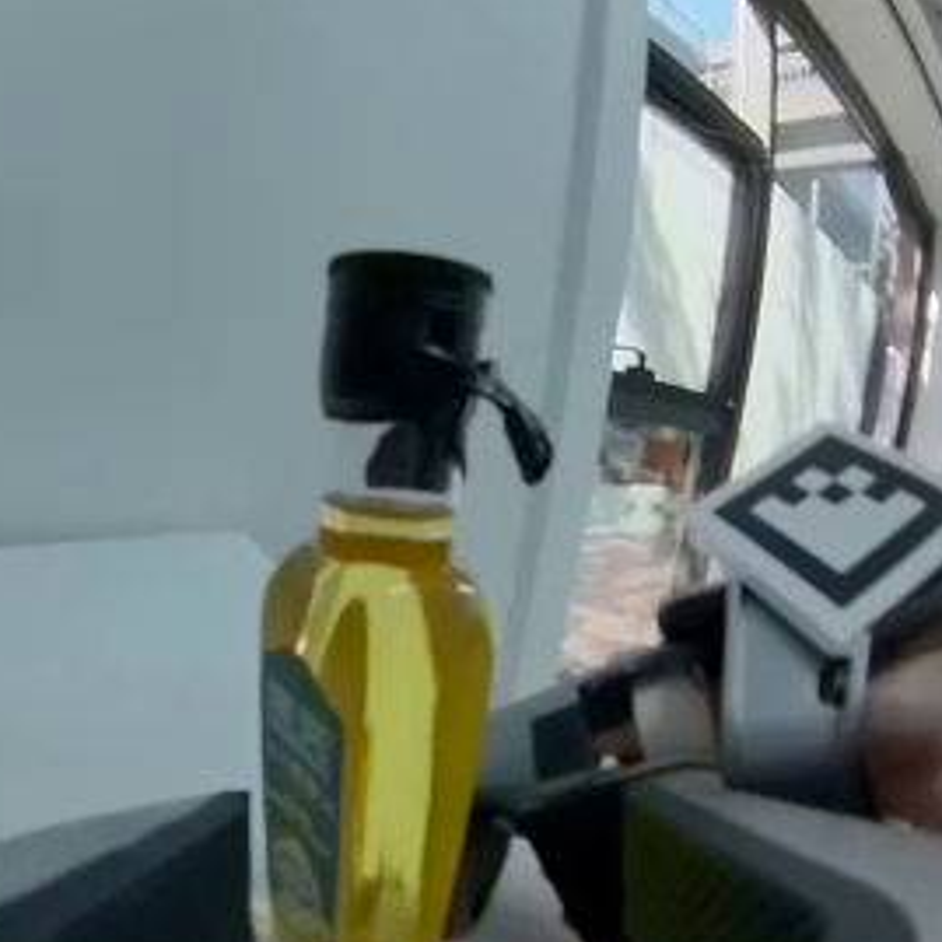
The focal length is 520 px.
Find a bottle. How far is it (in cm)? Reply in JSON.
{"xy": [376, 628], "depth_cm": 9.9}
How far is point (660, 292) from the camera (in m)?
1.142
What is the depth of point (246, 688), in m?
0.302
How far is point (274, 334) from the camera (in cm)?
52.0
